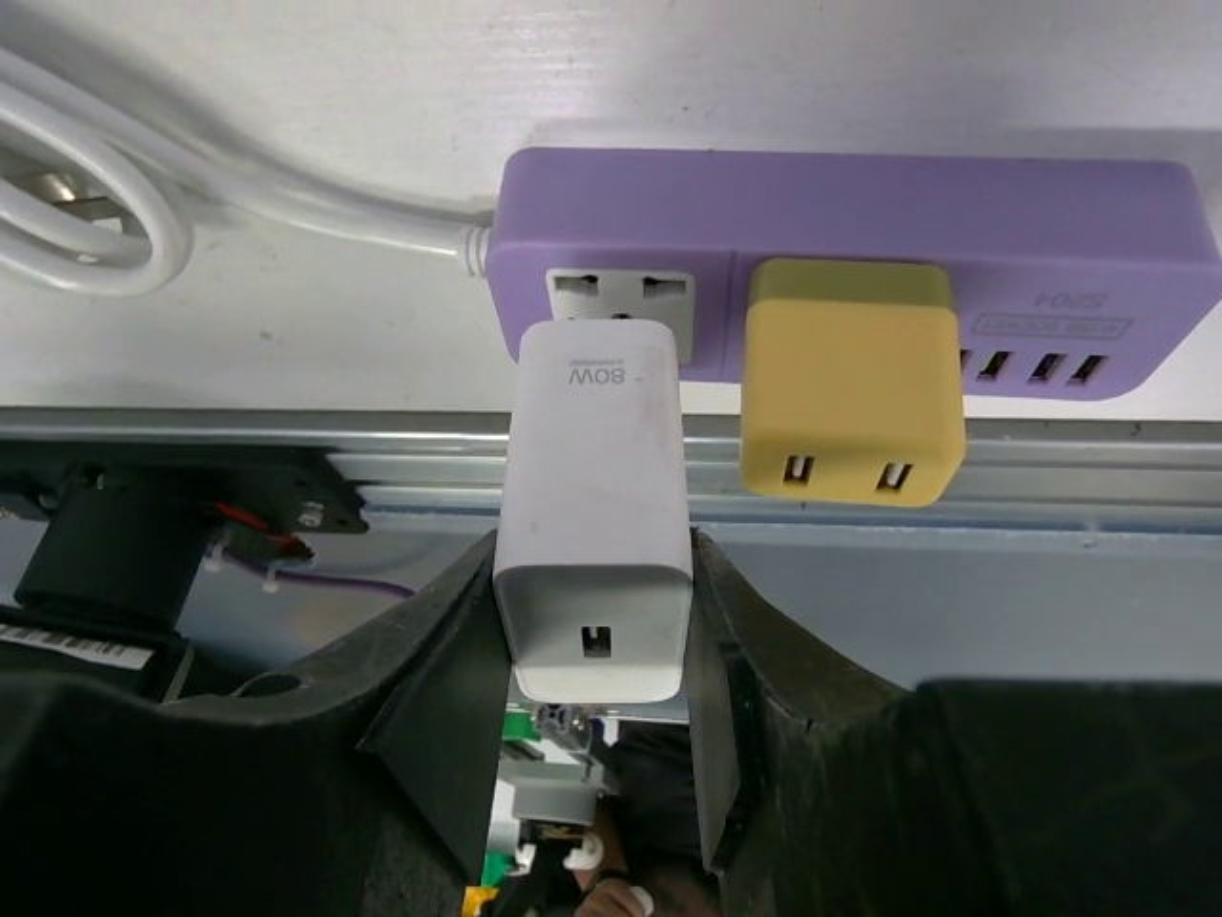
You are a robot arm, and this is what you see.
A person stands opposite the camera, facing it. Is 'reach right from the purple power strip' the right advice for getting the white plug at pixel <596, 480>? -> yes
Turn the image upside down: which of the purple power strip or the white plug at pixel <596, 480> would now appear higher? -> the white plug
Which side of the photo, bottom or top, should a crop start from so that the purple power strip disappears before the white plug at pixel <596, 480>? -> top
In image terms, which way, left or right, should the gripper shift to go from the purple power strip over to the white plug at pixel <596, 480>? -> left
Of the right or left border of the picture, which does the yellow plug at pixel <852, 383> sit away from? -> left
